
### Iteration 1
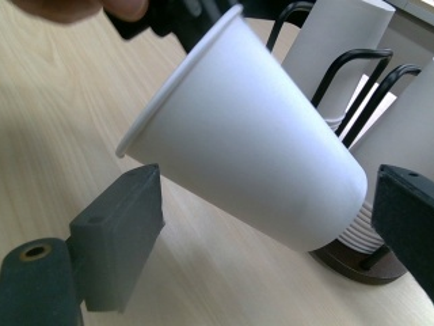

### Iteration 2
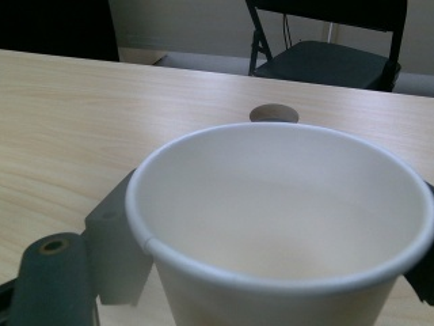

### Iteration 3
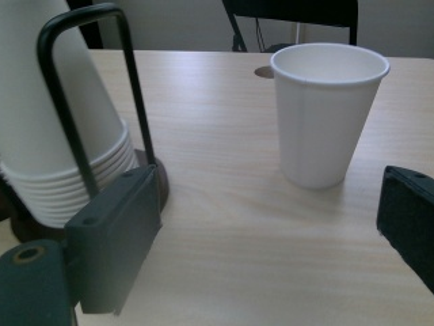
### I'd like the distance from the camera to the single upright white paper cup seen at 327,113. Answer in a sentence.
I'd say 17.4 centimeters.

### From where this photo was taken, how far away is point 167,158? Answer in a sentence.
The depth is 26.9 centimeters.

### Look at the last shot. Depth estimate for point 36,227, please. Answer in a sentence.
It's roughly 19.9 centimeters from the lens.

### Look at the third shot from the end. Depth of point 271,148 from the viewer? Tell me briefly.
10.1 centimeters.

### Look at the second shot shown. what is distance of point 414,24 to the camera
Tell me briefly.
Looks like 113.9 centimeters.

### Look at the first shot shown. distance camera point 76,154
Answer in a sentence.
It's 23.2 centimeters away.

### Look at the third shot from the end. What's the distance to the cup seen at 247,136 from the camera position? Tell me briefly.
About 9.8 centimeters.

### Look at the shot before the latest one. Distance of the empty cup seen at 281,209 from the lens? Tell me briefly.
Approximately 10.8 centimeters.

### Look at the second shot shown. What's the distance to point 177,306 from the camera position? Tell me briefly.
Maybe 6.8 centimeters.

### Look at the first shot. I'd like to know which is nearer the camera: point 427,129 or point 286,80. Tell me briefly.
Should be point 286,80.

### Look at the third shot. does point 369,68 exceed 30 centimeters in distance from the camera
No

